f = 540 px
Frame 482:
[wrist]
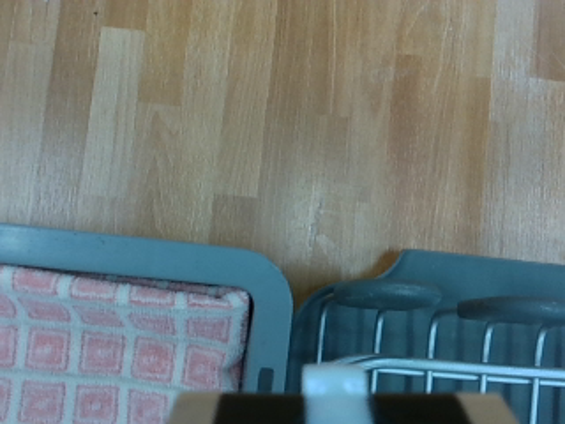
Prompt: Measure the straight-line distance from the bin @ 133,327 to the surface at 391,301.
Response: 108 millimetres

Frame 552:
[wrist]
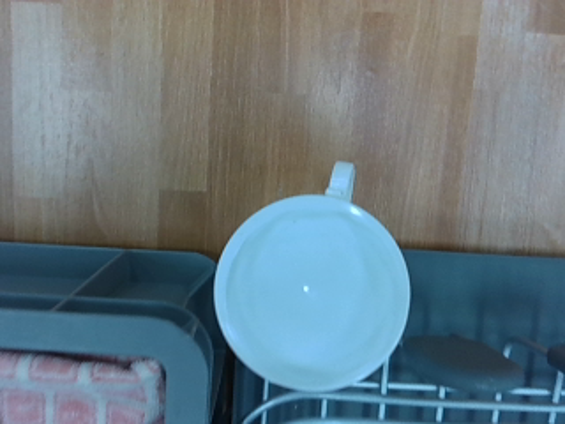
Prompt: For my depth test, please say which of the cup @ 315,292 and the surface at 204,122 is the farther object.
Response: the surface at 204,122

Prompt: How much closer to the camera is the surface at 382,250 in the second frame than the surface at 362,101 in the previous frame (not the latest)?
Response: 168 millimetres

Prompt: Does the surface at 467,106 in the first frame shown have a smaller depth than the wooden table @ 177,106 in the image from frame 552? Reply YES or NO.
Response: NO

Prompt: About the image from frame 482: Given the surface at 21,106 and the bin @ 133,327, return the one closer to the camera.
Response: the bin @ 133,327

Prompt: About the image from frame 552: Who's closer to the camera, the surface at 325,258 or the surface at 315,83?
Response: the surface at 325,258

